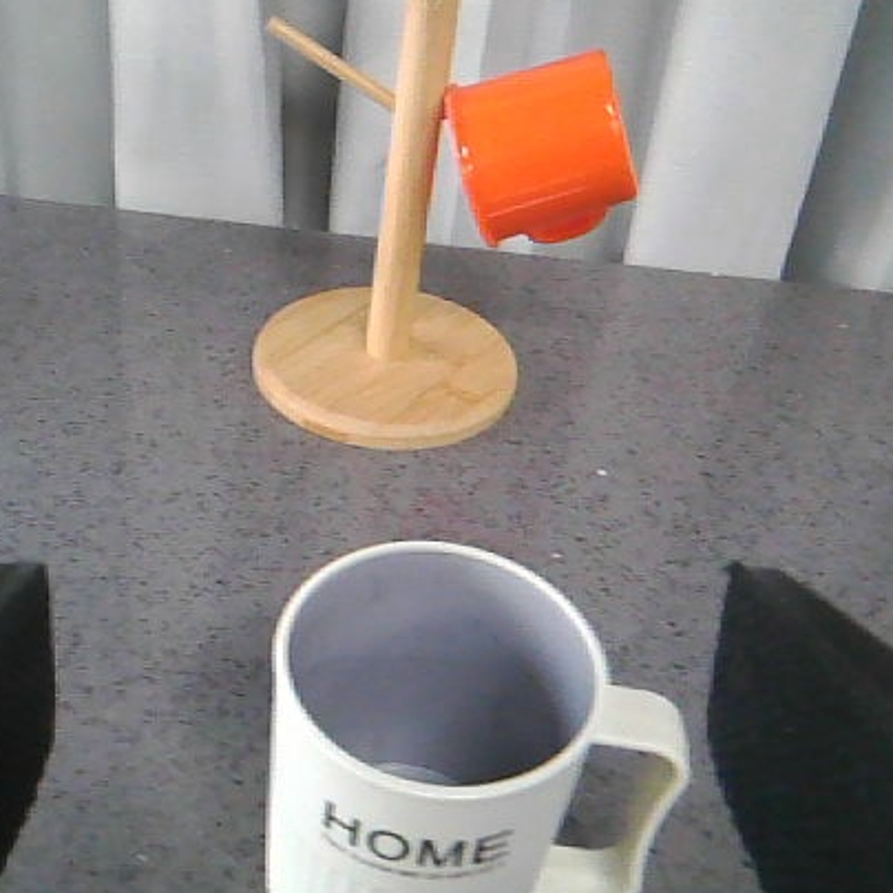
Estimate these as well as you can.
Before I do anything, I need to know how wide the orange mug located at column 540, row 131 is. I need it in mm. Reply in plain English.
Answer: The orange mug located at column 540, row 131 has a width of 68 millimeters.
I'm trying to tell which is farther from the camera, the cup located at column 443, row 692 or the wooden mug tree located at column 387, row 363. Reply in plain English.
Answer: Comparing the cup located at column 443, row 692 with the wooden mug tree located at column 387, row 363, the object at greater depth is the wooden mug tree.
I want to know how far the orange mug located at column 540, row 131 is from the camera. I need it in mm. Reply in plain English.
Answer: From where the picture was taken, the orange mug located at column 540, row 131 is about 445 millimeters away.
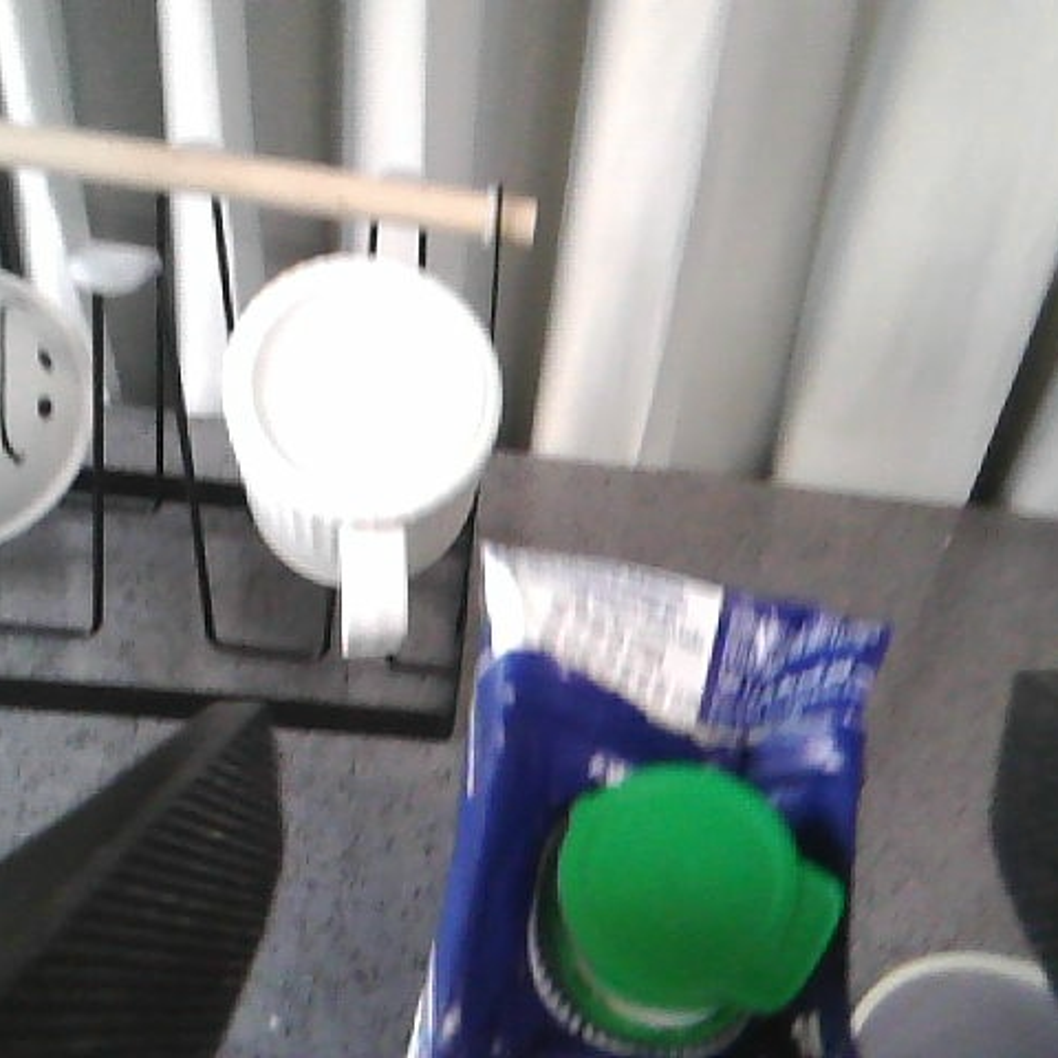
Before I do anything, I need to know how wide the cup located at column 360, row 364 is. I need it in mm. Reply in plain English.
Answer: The cup located at column 360, row 364 has a width of 71 millimeters.
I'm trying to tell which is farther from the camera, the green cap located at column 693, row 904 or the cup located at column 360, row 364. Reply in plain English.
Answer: Comparing the green cap located at column 693, row 904 with the cup located at column 360, row 364, the object at greater depth is the cup.
